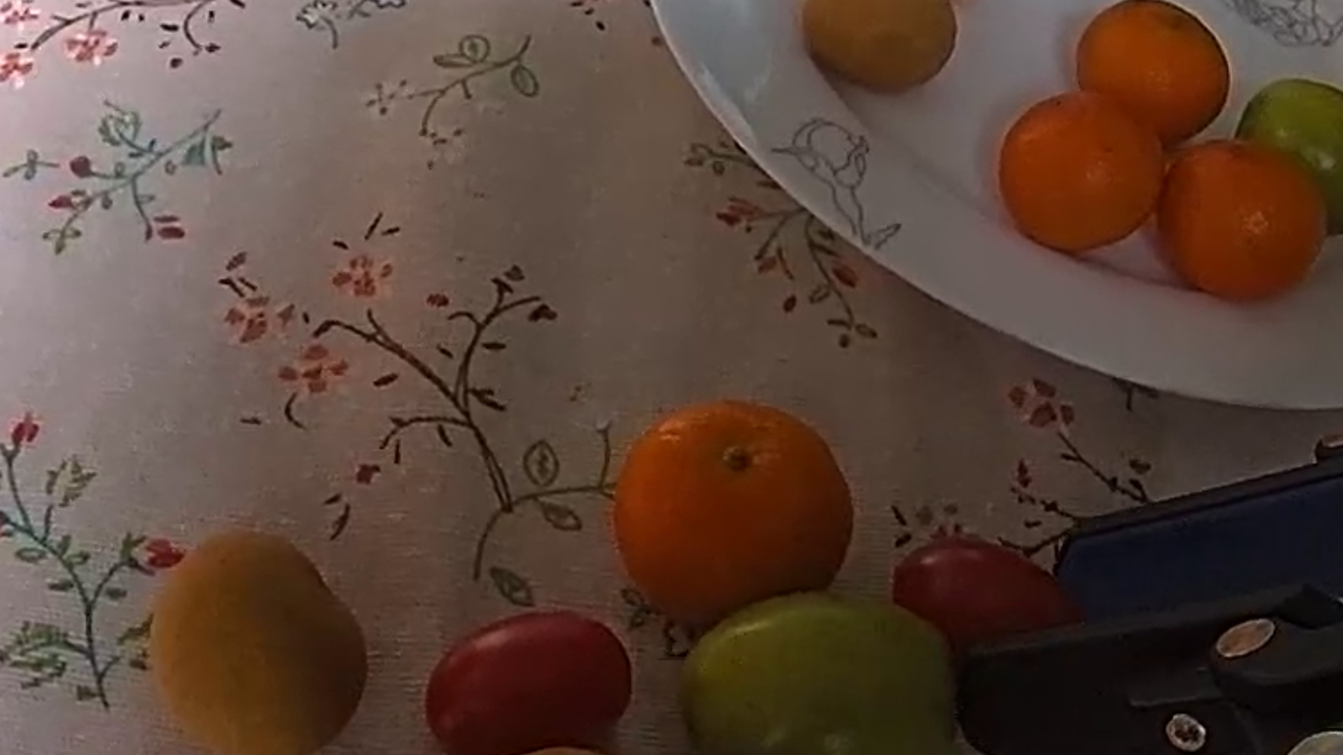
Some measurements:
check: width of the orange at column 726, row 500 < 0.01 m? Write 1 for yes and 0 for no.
0

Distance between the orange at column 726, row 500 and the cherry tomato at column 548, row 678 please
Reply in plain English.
The actual distance between the orange at column 726, row 500 and the cherry tomato at column 548, row 678 is close to 0.033 m.

